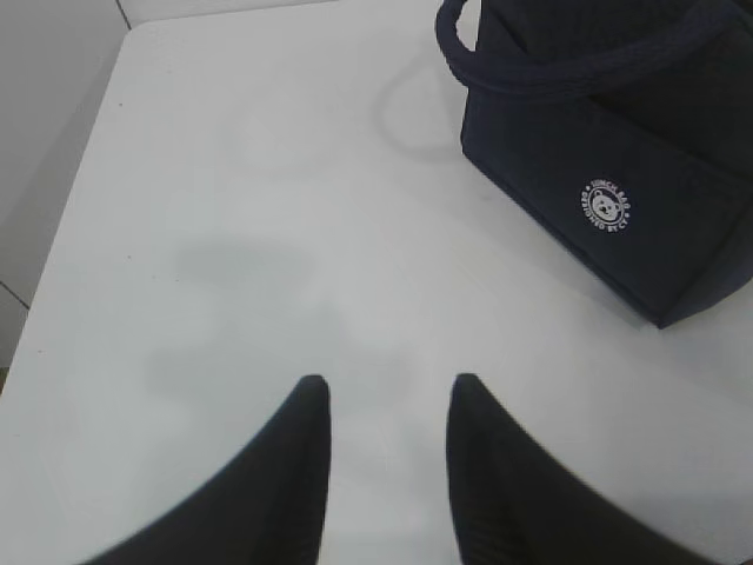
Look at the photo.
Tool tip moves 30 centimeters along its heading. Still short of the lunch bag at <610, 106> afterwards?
No
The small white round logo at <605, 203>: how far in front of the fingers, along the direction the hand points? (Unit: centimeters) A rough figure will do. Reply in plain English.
The forward offset of the small white round logo at <605, 203> from the gripper's fingertips along the approach axis is 24 centimeters.
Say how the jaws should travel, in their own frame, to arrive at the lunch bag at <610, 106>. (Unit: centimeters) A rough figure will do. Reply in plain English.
Measured from the fingertips in the gripper's own frame, the lunch bag at <610, 106> lies 12 centimeters right, 4 centimeters up and 23 centimeters forward.
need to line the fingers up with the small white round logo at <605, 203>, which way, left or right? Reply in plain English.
In the photo, the small white round logo at <605, 203> is found to the right of the gripper.
